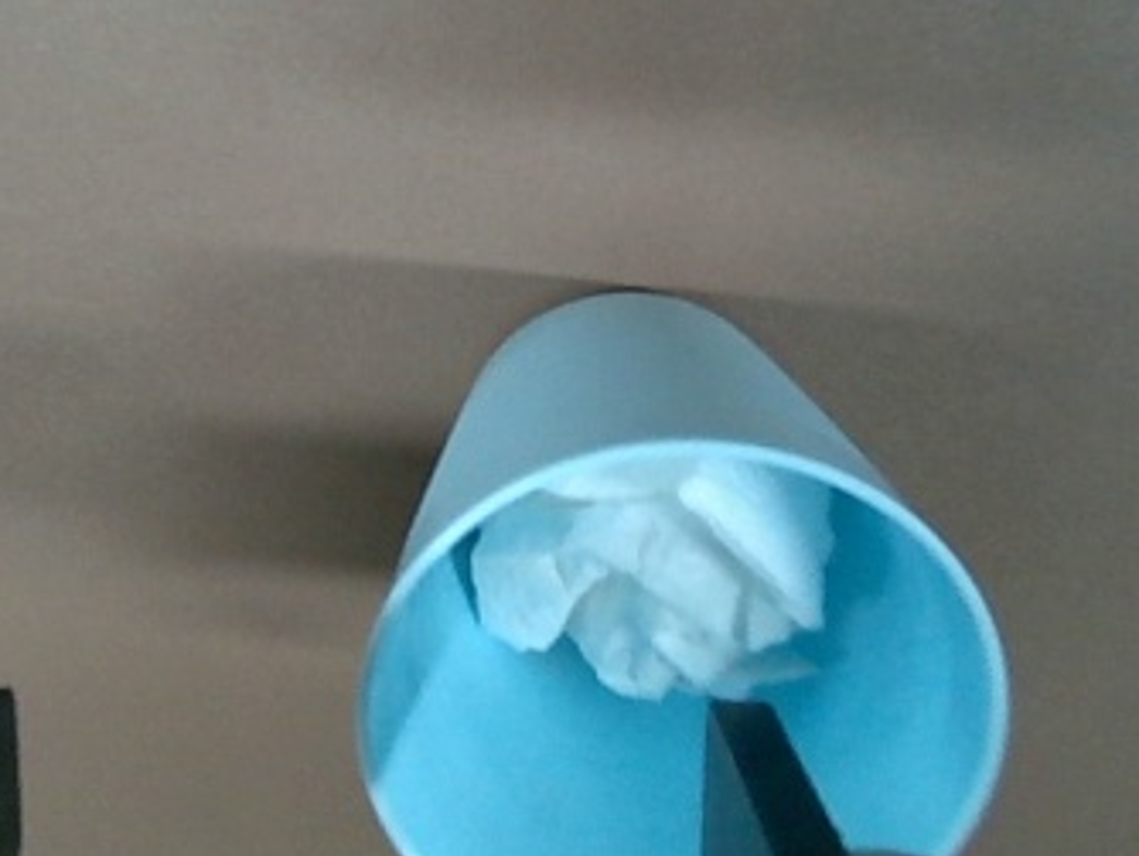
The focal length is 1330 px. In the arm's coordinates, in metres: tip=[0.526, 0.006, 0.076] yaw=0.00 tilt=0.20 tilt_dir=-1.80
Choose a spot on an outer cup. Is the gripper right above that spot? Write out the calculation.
Outer cup: at (537, 796)
Spot straight below the gripper: (363, 767)
Offset right in the image ≈ 0.023 m
Offset up in the image ≈ -0.018 m
Image right, in the arm's axes = (cos(yaw), sin(yaw)) = (cos(0.00), sin(0.00)) = (1.000, 0.000)
Image up, in the arm's axes = (-sin(yaw), cos(yaw)) = (0.000, 1.000)
Move = offset right * image right + offset up * image up = 0.023 * (1.000, 0.000) + (-0.018) * (0.000, 1.000) = (0.023, -0.018) m
New position = tip + move = (0.526, 0.006) + (0.023, -0.018) = (0.549, -0.012) m
Length of the move = sqrt(0.023^2 + (-0.018)^2) = 0.029 m
Lined up (within 0.02 m)? 0.029 >= 0.02, so no
